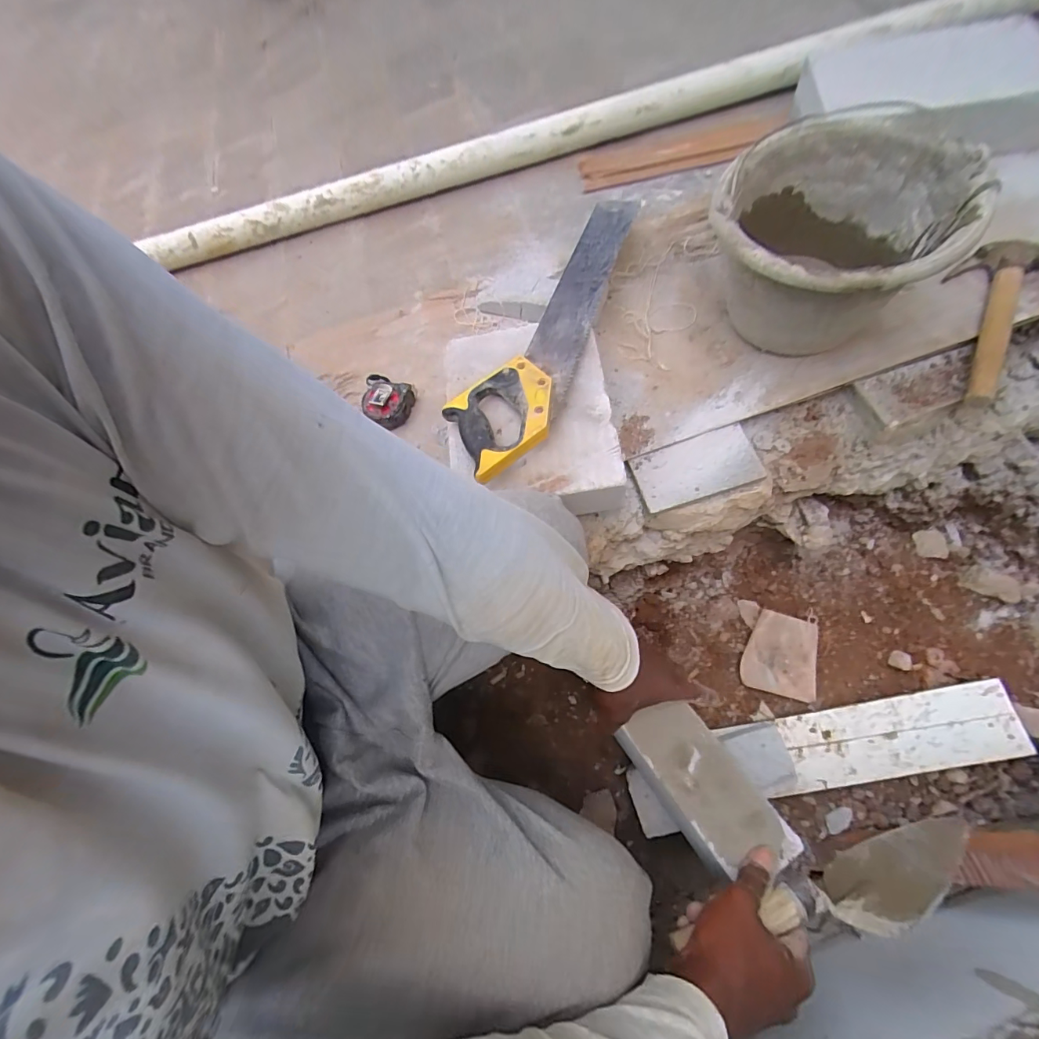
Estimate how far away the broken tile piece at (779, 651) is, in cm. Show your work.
Endpoints: (779, 612), (779, 696)
Physical size ~ 12.6 cm
Size in the image = 696 - 612 = 84 px
Focal length ~ 450 px
Distance from the camera = focal length * physical size / size in the image = 450 * 12.6 / 84 = 67.5 cm
